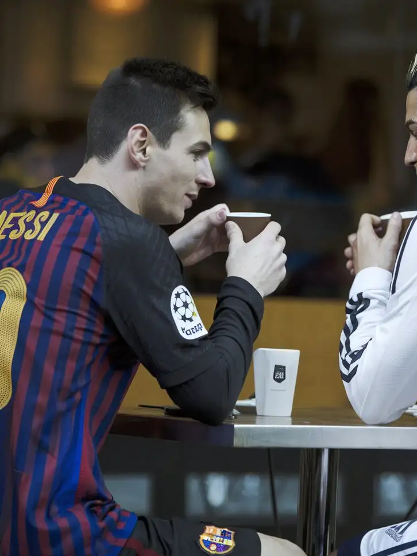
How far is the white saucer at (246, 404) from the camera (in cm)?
314.6
